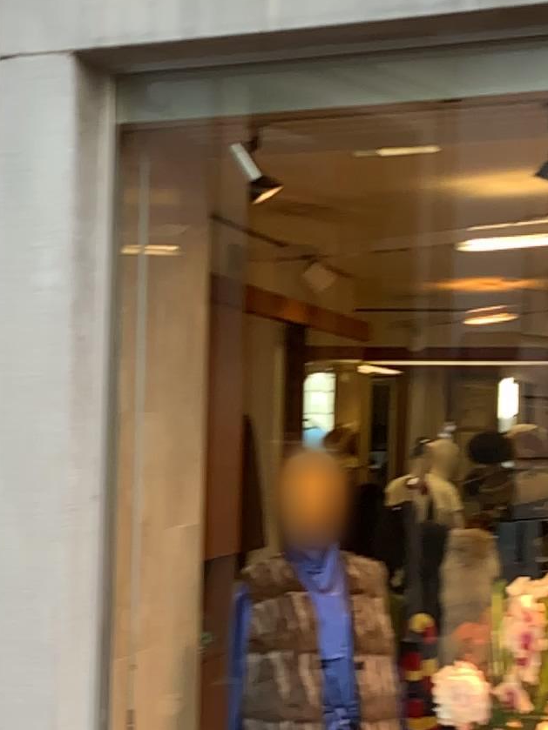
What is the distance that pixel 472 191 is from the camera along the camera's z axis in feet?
15.1

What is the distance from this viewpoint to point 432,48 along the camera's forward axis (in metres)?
2.89

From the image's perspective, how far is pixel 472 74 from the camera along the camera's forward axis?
294 centimetres

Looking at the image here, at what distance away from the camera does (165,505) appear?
3.48 m

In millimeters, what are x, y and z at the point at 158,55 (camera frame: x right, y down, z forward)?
(-251, -673, 3053)

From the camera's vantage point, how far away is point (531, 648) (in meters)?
3.37

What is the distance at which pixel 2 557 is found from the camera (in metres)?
3.04

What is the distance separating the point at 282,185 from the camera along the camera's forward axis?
457 cm

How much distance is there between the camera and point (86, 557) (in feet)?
10.5

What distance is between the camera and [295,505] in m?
3.56

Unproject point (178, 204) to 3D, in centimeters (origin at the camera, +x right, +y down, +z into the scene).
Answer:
(-25, -42, 365)

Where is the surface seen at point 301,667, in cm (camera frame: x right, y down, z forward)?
(7, 76, 343)
